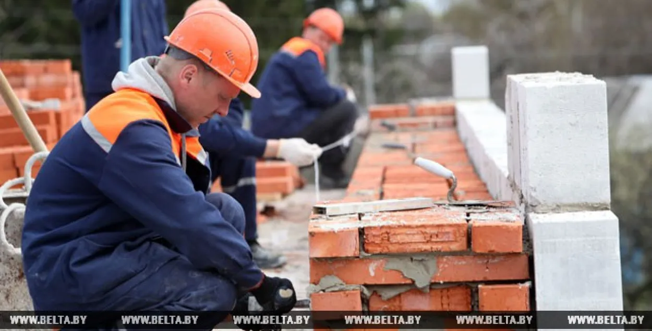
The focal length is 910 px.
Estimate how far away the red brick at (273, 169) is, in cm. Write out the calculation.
Edge pixels: (255, 170), (296, 167)
Real size ≈ 32.0 cm
Size in pixels = √((296 - 255)² + (170 - 167)²) = 41 px
Depth = focal length × real size / size in pixels = 910 × 32.0 / 41 = 710.2 cm
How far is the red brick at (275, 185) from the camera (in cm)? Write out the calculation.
Edge pixels: (256, 186), (295, 185)
Real size ≈ 30.7 cm
Size in pixels = √((295 - 256)² + (186 - 185)²) = 39 px
Depth = focal length × real size / size in pixels = 910 × 30.7 / 39 = 716.3 cm
